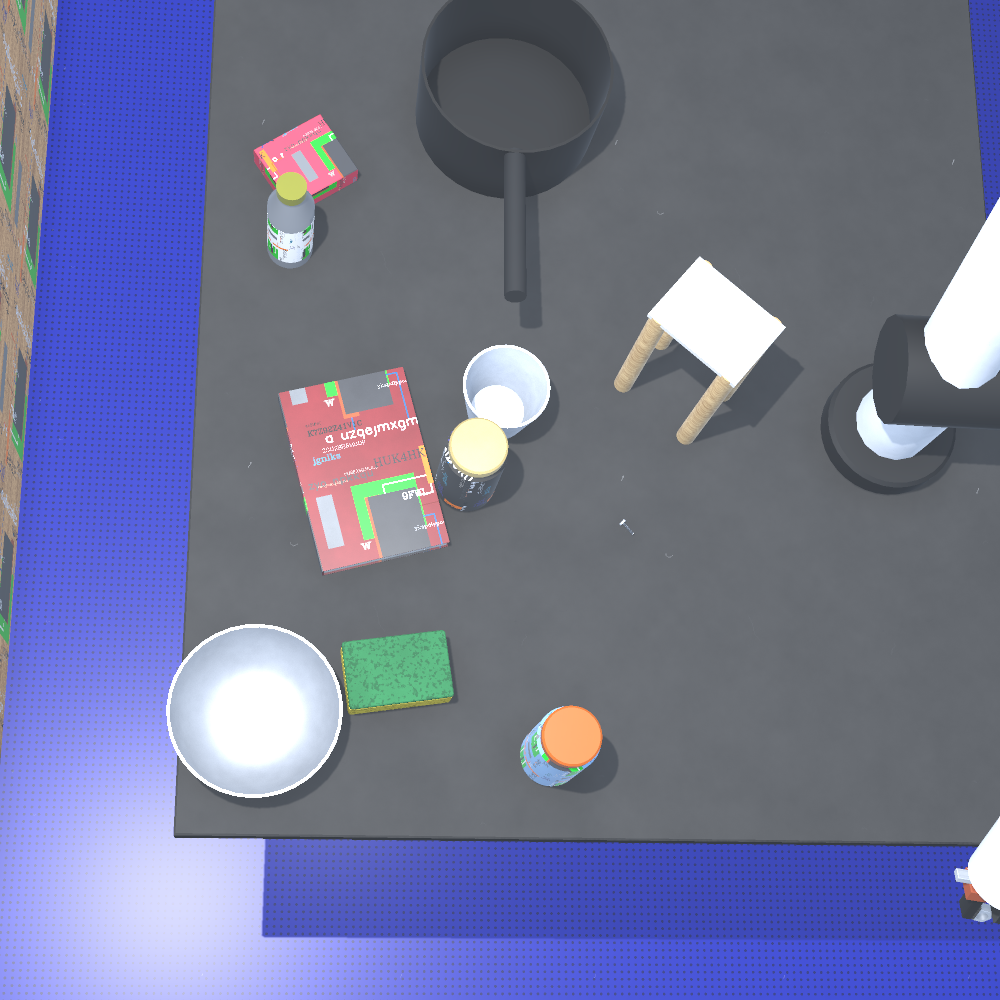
* **estimated depth of the pot at (512, 101):** 2.0 meters
* **less depth (the cup at (506, 387) vs the surface at (148, 922)):** the cup at (506, 387)
* **straight-line distance the surface at (211, 850) to the bottle at (290, 221):** 1.1 meters
* **depth to the surface at (876, 359):** 1.8 meters
* **measured depth of the sponge at (396, 672):** 1.7 meters
* **the surface at (211, 850) behind the bottle at (290, 221) (depth):** 0.8 meters
* **dist the pot at (512, 101) to the sponge at (396, 672):** 0.7 meters
